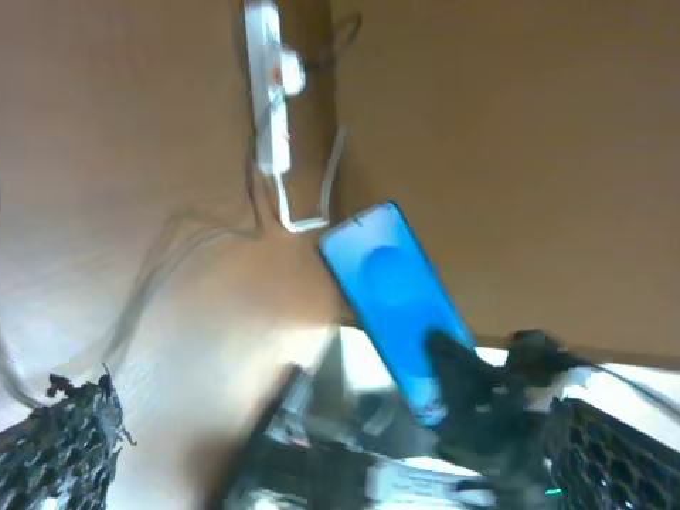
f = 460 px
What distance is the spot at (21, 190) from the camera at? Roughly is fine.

Roughly 29 cm.

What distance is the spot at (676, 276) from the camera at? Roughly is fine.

Roughly 86 cm.

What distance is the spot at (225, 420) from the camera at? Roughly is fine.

Roughly 56 cm.

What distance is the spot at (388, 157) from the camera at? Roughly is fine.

Roughly 97 cm.

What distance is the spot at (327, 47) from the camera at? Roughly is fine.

Roughly 91 cm.

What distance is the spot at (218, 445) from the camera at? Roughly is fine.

Roughly 55 cm.

